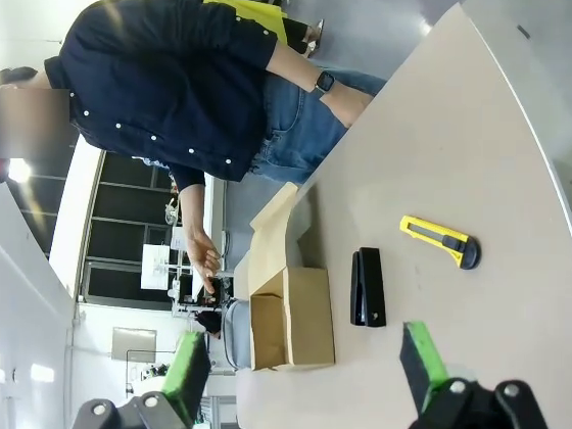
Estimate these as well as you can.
Depth-wise, the spot at (x=1, y=411) or the spot at (x=518, y=11): which comes first?
Answer:
The spot at (x=518, y=11)
What is the depth value of the spot at (x=47, y=227), in metres?
Answer:
5.39 m
How far away from the viewer does the spot at (x=13, y=219) sit, in metres?
Answer:
2.83 m
Does the spot at (x=101, y=368) sit beyond the 3 m mark from the camera?
Answer:
Yep
Please report the distance between the lens and the spot at (x=429, y=122). (Unit: metres)
Answer:
0.47 m
If I'm looking through this camera, how far away is the spot at (x=172, y=3), in metres?
Answer:
0.65 m
